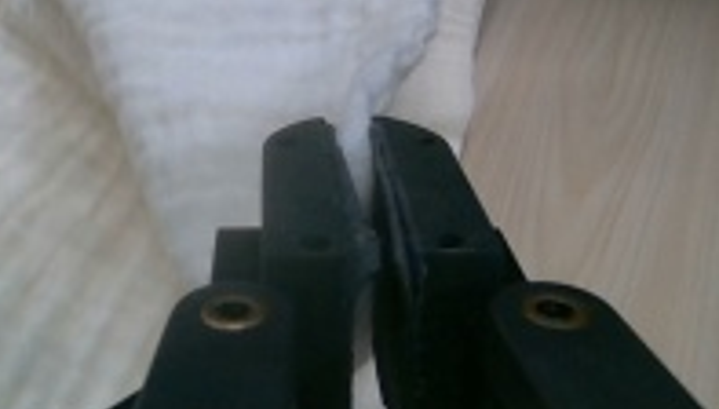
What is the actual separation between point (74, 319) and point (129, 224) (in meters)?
0.026

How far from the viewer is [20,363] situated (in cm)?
16.2

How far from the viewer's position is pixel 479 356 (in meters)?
0.076

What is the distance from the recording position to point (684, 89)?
306 mm

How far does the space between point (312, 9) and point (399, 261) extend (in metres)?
0.090

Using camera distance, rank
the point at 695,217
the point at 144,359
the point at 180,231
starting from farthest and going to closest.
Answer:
1. the point at 695,217
2. the point at 144,359
3. the point at 180,231

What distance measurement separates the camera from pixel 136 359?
0.561ft

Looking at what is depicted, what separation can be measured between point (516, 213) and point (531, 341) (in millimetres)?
173

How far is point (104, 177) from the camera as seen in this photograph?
188 millimetres

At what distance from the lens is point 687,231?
259mm

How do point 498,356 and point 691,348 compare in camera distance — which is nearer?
point 498,356

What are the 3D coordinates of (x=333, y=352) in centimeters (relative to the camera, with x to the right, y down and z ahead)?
(-0.3, 1.4, 7.7)

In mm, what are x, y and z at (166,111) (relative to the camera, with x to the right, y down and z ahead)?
(-37, -17, 145)

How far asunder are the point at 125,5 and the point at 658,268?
171mm

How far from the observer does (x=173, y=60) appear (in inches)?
6.07

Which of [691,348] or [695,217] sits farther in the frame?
[695,217]

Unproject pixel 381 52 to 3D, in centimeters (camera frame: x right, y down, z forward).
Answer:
(0.4, -2.9, 15.2)

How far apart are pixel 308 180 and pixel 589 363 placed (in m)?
0.037

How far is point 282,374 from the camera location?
6.3 cm

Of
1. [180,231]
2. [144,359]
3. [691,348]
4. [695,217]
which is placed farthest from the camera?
[695,217]

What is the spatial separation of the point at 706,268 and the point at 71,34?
19.5cm

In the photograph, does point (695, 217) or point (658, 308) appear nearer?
point (658, 308)

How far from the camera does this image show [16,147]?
0.187 meters
